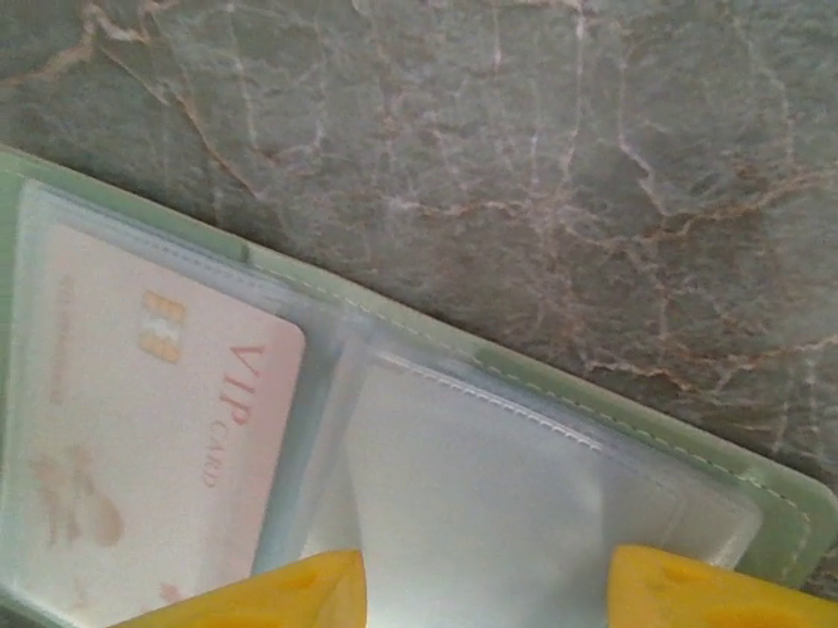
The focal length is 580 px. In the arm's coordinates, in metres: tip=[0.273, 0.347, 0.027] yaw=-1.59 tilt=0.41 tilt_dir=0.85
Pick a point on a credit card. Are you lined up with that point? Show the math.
Credit card: pixel (151, 396)
Going straight down, the gripper lands at: (500, 545)
Error right in the picture: about -0.063 m
Error up in the picture: about 0.025 m
Picture right, in the arm's axes = (cos(yaw), sin(yaw)) = (cos(-1.59), sin(-1.59)) = (-0.019, -1.000)
Picture up, in the arm's axes = (-sin(yaw), cos(yaw)) = (1.000, -0.019)
Move = error right * picture right + error up * picture up = -0.063 * (-0.019, -1.000) + 0.025 * (1.000, -0.019) = (0.026, 0.063) m
Goal = tip + move = (0.273, 0.347) + (0.026, 0.063) = (0.299, 0.410) m
Length of the move = sqrt(0.026^2 + 0.063^2) = 0.068 m
Lined up (within 0.02 m)? 0.068 >= 0.02, so no
